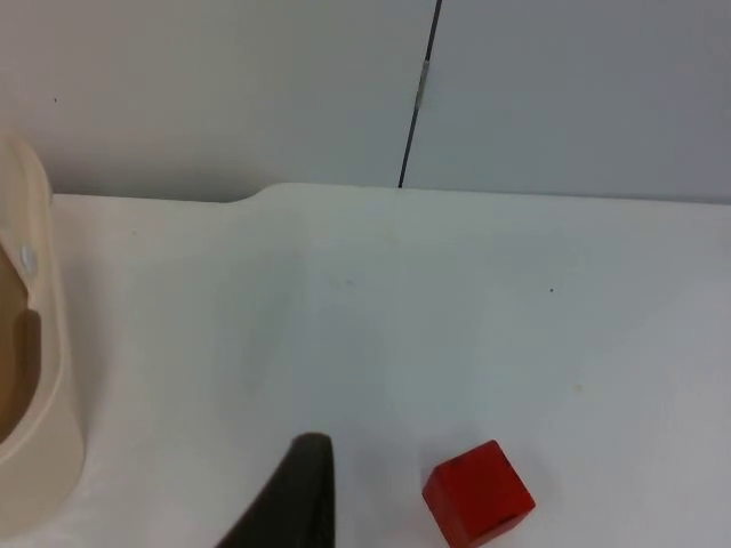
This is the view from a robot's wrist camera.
**Question:** If I'm looking through this camera, how far away is the point at (370, 368), in inches? Just the number.
**Answer:** 21.9

**Question:** Is the point at (455, 118) more than 10 inches from where the picture was taken?
**Answer:** Yes.

**Question:** Work out how far the point at (708, 345) is from the point at (448, 445). (Unit: inches) Just the number.
**Answer:** 10.1

**Question:** Please report the distance between the lens and the point at (448, 445). (Unit: inches) Just the number.
**Answer:** 20.6

**Question:** Between the point at (482, 489) and the point at (244, 58), which is further from where the shot was taken?
**Answer:** point at (244, 58)

